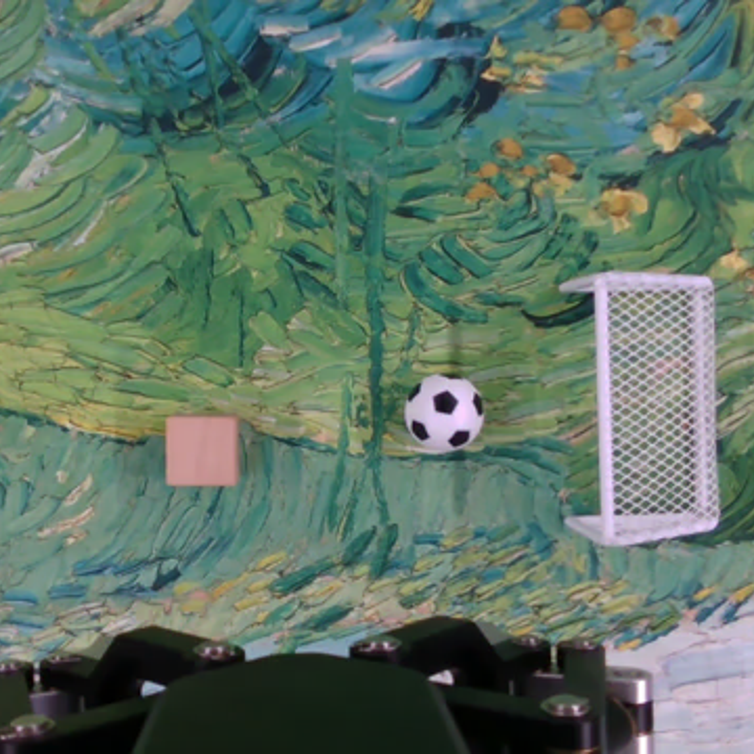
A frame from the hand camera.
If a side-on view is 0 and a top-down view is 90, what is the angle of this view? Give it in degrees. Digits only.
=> 85
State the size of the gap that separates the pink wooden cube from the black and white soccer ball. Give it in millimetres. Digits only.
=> 75
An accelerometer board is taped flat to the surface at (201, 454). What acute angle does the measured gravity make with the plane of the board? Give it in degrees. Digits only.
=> 89
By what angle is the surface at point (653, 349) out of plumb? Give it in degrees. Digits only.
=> 87
